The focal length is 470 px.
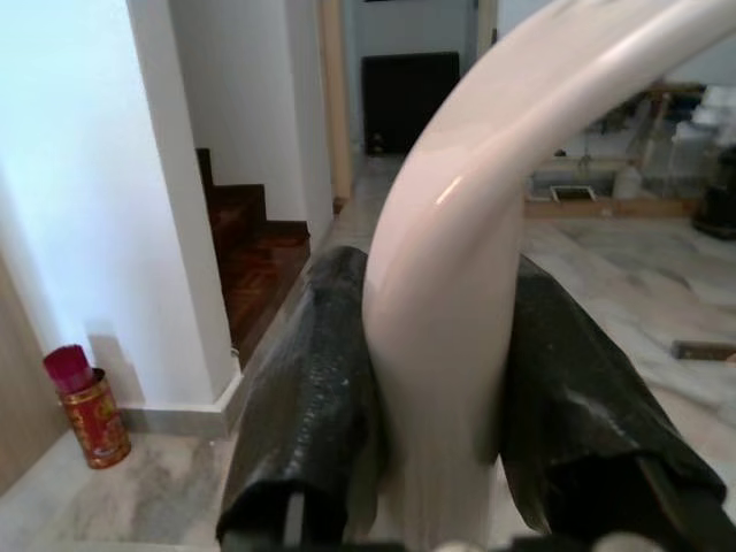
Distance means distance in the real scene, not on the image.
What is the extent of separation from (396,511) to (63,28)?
1035 mm

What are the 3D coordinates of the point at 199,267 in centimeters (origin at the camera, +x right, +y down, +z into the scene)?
(-37.7, -0.9, 103.1)

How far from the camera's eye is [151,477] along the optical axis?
3.479 ft

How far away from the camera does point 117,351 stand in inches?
43.27

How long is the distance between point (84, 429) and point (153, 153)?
2.096 ft

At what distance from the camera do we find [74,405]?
3.299ft

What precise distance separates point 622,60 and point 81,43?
1.009 m

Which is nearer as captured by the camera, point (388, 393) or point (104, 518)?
point (388, 393)

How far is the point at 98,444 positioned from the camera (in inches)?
41.92

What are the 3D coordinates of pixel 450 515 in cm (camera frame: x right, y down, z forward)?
(1.3, 4.0, 7.6)

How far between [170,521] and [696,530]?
1104 millimetres

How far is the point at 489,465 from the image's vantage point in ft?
0.246

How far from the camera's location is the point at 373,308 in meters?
0.061

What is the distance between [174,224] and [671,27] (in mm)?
976

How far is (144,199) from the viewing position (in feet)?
3.027

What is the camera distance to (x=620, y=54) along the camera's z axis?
6.8cm

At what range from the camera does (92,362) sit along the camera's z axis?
3.700 feet

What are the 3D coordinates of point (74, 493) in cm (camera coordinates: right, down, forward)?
(-65.4, 49.3, 102.8)

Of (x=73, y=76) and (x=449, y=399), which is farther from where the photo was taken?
(x=73, y=76)

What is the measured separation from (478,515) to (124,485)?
47.35 inches
